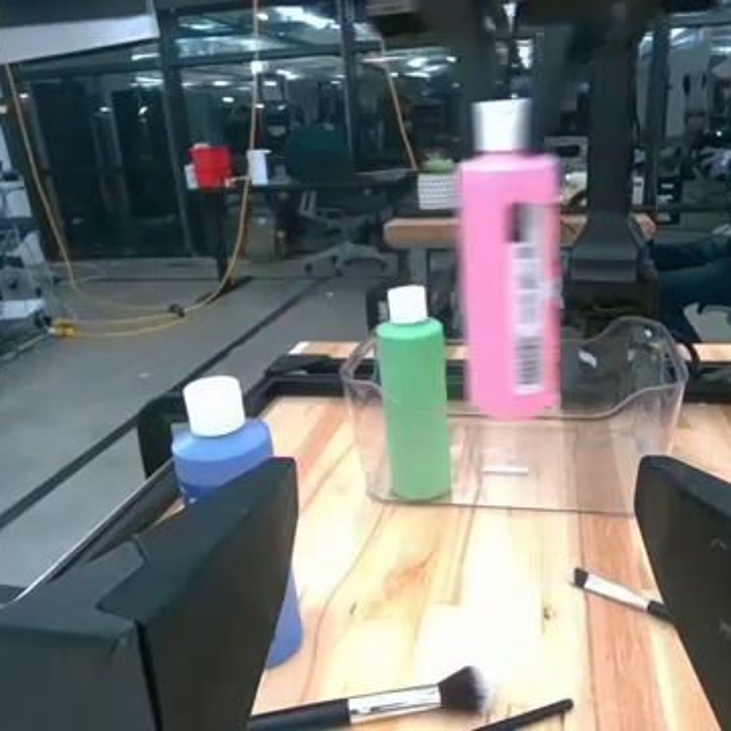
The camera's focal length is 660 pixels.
Turning the photo upside down by spinning it 180 degrees, on which side would the pink bottle at (x=508, y=285) appear, left or right?
A. left
B. right
A. left
If this image loads line by line from the bottom up, which of the pink bottle at (x=508, y=285) or the green bottle at (x=415, y=396) appears on screen first?
A. the pink bottle
B. the green bottle
B. the green bottle
To crop the green bottle at (x=415, y=396) out of the photo while keeping the pink bottle at (x=508, y=285), which edge should you trim from: bottom or top?
A. top
B. bottom
B. bottom
